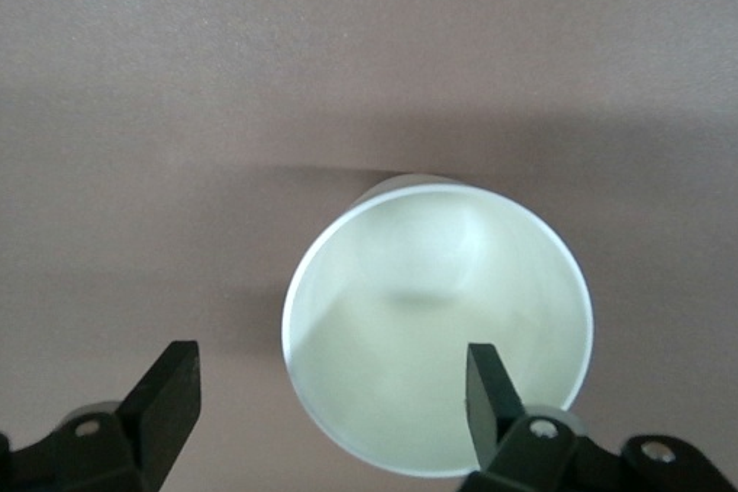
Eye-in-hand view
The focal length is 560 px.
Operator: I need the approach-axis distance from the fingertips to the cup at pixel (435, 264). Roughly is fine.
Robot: ~0.06 m
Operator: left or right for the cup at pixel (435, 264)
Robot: right
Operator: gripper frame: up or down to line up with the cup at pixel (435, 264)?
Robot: up
